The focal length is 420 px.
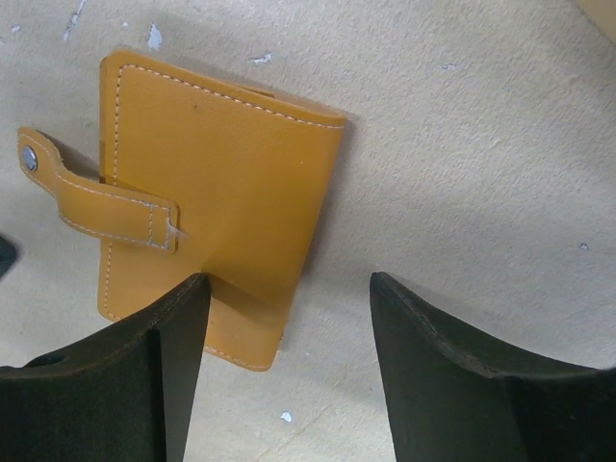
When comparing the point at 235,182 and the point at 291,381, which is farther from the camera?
the point at 291,381

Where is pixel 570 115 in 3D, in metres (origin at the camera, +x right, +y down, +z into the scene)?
(0.074, -0.033, 0.121)

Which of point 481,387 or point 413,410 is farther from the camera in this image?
point 413,410

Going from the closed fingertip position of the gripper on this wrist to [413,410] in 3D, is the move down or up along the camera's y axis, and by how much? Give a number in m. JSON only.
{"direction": "down", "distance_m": 0.024}

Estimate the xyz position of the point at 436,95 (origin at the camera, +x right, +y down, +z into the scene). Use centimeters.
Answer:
(3.8, -4.0, 12.5)

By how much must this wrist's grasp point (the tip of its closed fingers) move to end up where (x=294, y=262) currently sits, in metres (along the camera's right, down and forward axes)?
(0.002, -0.007, -0.007)

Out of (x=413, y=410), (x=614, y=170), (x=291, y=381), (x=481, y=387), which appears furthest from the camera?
(x=291, y=381)

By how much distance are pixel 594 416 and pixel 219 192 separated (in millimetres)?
111

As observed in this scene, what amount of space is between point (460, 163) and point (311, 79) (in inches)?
2.09

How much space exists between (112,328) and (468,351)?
76 millimetres

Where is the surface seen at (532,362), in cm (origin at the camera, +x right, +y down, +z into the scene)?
(3.9, 2.3, 7.2)

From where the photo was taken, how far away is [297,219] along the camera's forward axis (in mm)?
135

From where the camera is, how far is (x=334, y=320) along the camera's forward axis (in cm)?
16.5

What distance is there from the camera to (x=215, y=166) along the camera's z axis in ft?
0.426

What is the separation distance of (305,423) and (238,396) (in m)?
0.034

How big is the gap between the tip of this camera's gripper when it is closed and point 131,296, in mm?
63

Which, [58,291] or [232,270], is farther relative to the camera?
[58,291]

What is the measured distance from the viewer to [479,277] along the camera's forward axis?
14.6 cm

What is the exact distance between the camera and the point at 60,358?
2.90 inches

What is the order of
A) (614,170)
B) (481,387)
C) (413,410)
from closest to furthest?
(481,387), (413,410), (614,170)

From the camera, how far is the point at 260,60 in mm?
131

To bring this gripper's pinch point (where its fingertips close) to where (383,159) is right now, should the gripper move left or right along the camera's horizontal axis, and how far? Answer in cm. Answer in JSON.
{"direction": "right", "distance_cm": 3.1}

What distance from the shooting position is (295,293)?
0.164 metres

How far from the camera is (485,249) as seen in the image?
14.1 centimetres

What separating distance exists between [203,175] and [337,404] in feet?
0.382

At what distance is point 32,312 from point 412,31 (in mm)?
207

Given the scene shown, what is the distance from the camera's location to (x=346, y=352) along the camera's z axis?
0.170m
